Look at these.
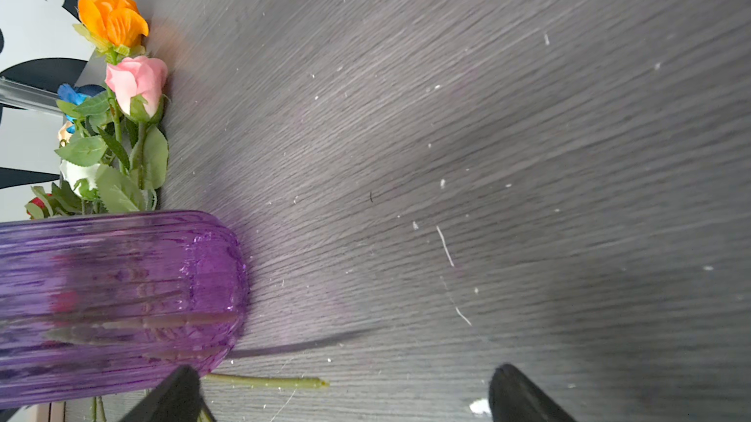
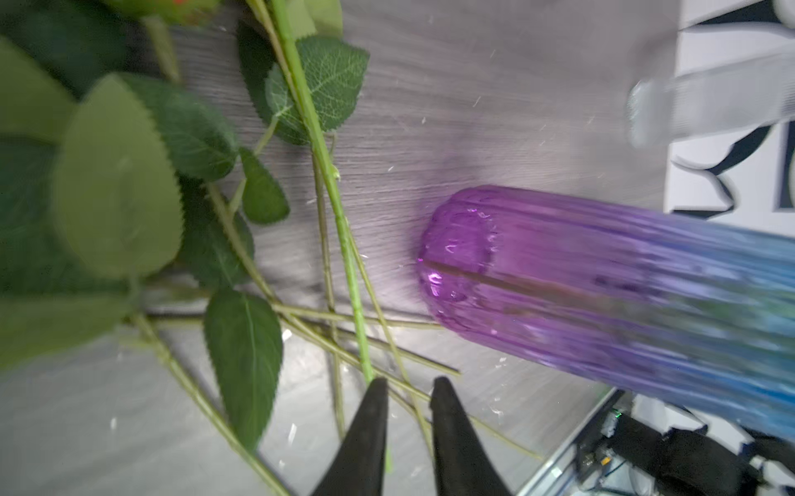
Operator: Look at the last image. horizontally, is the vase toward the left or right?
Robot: right
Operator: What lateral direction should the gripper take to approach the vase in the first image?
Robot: left
